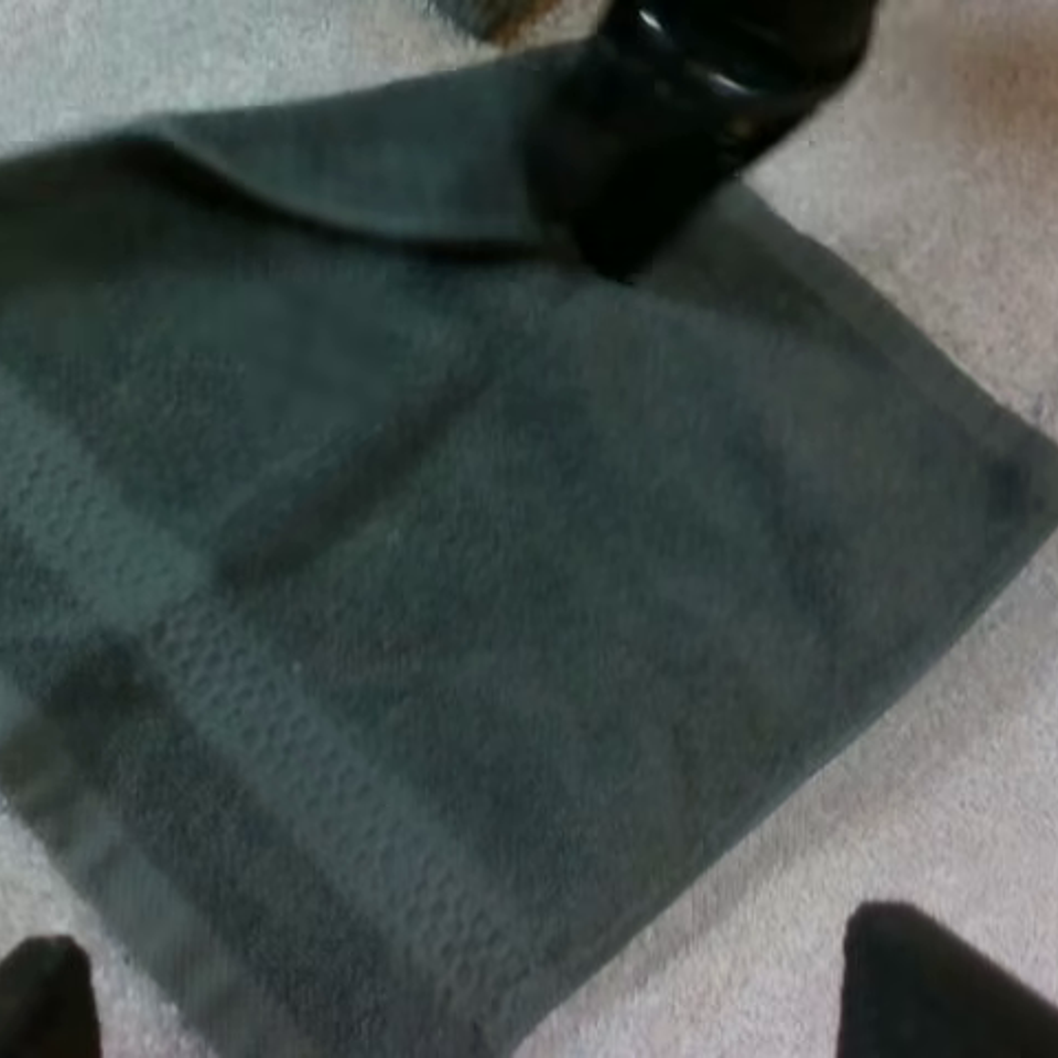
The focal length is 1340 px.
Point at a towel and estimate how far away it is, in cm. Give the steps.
Position in the image: (386, 549)
Endpoints: (79, 142), (726, 849)
Apparent span = √((726 − 79)² + (849 − 142)²) = 958 px
Actual span ≈ 27.4 cm
Depth = focal length × actual span / apparent span = 1340 × 27.4 / 958 = 38.3 cm
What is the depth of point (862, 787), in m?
0.359
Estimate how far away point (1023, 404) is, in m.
0.411
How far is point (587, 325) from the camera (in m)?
0.405
